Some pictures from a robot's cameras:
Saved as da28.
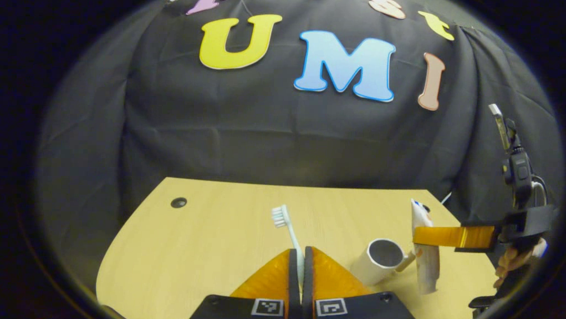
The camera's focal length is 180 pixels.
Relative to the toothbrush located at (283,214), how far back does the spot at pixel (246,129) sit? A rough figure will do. Around 0.58 meters, I think.
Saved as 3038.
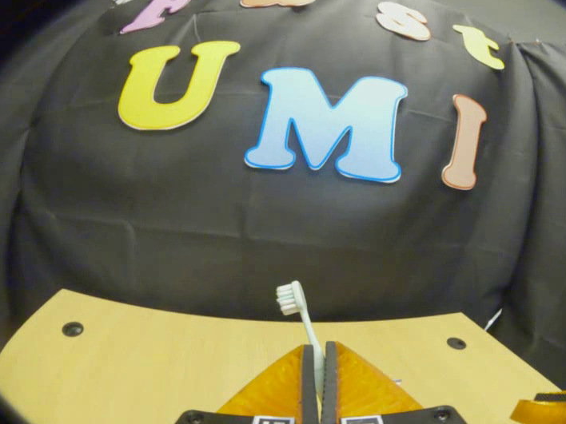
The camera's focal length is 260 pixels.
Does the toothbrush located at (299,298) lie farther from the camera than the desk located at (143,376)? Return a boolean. false
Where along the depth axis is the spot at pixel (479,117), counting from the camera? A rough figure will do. I'd say 0.64 meters.
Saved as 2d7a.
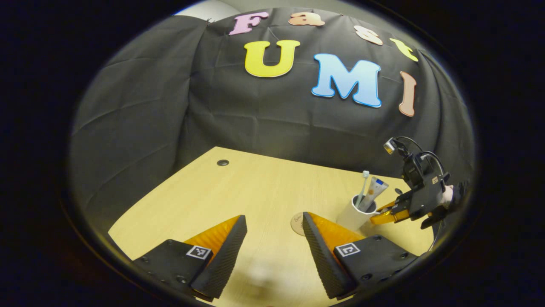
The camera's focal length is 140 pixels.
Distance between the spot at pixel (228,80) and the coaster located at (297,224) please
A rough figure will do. About 1.04 meters.
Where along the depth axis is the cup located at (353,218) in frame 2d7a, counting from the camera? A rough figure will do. It's roughly 0.31 meters from the lens.
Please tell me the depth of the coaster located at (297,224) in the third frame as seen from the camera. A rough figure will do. The camera is 0.39 meters from the coaster located at (297,224) in the third frame.
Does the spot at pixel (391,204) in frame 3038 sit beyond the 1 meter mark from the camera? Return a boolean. false
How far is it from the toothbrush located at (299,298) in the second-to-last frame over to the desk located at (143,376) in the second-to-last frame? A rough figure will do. It comes to 0.44 meters.
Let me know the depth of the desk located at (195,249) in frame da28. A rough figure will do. Looks like 0.39 meters.
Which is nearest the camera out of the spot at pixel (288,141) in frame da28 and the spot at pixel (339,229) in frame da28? Looks like the spot at pixel (339,229) in frame da28.
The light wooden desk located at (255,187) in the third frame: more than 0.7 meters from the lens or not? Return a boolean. false
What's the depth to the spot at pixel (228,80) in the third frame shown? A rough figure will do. Roughly 0.79 meters.
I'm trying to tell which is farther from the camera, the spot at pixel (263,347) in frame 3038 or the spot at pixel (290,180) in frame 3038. The spot at pixel (290,180) in frame 3038 is more distant.
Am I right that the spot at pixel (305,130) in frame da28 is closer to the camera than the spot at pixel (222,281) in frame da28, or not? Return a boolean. false
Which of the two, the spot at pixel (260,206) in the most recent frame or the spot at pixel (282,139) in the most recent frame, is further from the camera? The spot at pixel (282,139) in the most recent frame.
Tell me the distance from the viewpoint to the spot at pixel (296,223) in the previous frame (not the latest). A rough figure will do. The spot at pixel (296,223) in the previous frame (not the latest) sits about 0.70 meters away.
